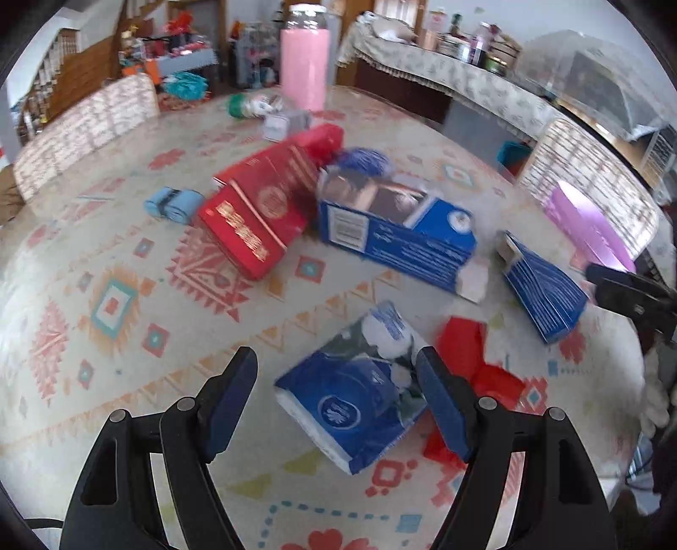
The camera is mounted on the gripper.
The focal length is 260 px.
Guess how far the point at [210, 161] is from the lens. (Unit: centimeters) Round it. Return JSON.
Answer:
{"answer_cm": 25}
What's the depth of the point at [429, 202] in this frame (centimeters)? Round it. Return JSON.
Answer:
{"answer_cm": 14}
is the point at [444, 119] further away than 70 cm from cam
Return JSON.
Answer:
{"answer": true}
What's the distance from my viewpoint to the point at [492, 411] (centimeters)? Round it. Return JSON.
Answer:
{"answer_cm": 6}
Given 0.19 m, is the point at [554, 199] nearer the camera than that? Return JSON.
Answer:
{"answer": false}
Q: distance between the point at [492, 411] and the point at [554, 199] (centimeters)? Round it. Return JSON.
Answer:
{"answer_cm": 40}
